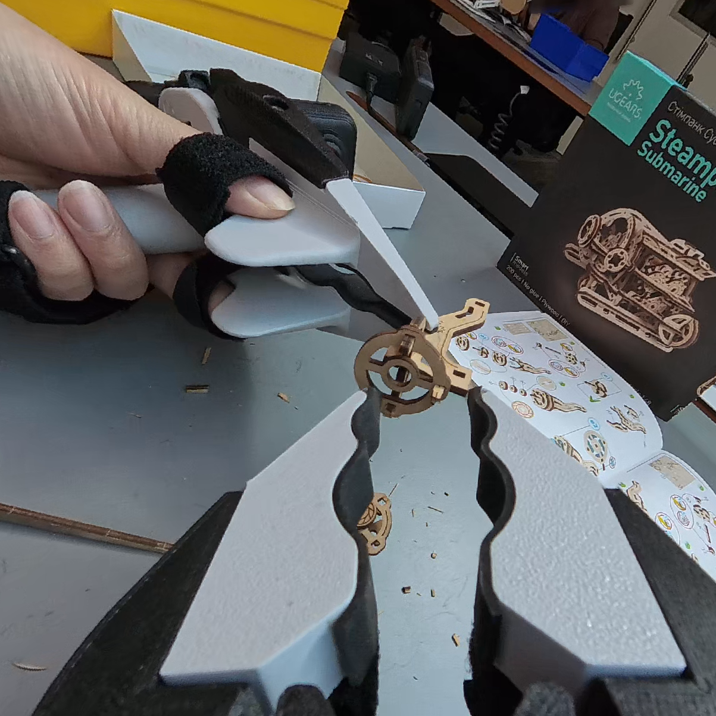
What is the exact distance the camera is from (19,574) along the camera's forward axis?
0.158 meters

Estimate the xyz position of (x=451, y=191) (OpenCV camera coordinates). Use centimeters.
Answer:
(10.5, -16.7, 52.2)

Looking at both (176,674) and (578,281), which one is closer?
(176,674)

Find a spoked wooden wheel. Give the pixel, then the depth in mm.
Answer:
[404, 373], 154 mm

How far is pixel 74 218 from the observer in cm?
17.9

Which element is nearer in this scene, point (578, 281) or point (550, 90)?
point (578, 281)

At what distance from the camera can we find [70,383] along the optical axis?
0.214 meters

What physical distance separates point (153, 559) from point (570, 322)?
347mm

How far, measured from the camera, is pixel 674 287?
1.058 ft

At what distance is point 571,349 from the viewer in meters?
0.363

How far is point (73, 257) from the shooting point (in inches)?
7.21

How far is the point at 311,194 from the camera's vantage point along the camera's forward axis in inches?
7.54

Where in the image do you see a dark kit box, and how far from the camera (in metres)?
[665, 246], 0.322 metres

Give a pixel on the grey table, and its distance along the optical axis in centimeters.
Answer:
(47, 419), 20.0 centimeters

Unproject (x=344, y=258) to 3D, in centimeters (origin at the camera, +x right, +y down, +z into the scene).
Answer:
(-0.2, -3.3, 18.1)

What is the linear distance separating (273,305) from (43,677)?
13.8cm

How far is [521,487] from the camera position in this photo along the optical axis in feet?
0.287

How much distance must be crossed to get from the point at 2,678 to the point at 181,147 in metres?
0.164

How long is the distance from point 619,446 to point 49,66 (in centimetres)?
31.9

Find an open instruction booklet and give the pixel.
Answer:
(634, 481)

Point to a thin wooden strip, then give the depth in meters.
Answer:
[16, 512], 0.166 meters
